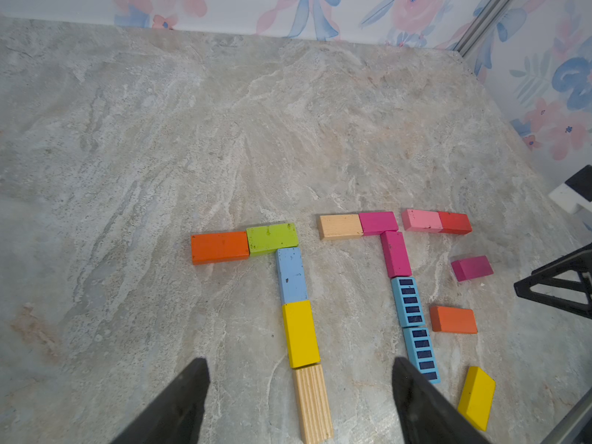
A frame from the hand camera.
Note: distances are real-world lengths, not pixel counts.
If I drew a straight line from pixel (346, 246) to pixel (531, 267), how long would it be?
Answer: Best guess: 34.9 cm.
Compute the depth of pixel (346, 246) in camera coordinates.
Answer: Pixel (346, 246) sits about 34.1 cm away.
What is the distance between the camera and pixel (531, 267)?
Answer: Roughly 41.8 cm from the viewpoint.
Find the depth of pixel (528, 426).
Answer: Approximately 30.5 cm.
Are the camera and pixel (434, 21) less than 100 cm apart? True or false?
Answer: true
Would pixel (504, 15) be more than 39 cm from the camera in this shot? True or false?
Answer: true
